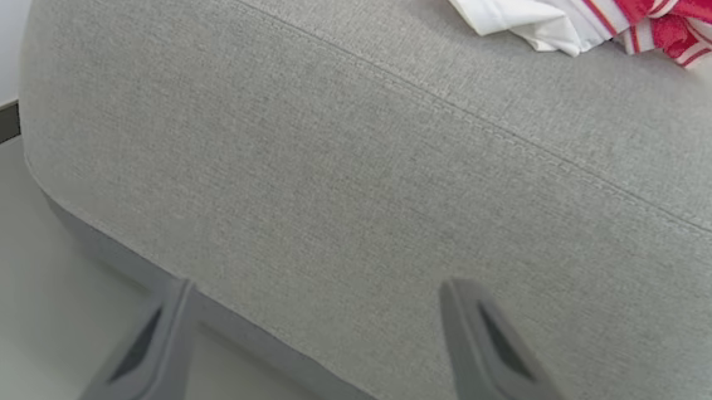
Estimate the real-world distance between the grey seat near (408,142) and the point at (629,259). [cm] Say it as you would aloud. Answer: Thirteen centimetres.
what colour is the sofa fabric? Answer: grey
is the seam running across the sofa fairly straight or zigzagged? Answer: fairly straight
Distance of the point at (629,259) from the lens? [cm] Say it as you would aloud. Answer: Thirty-one centimetres.
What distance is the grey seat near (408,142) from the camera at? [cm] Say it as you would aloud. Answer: Thirty-three centimetres.
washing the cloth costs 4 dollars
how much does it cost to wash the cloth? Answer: 4 dollars
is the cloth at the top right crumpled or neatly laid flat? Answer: crumpled
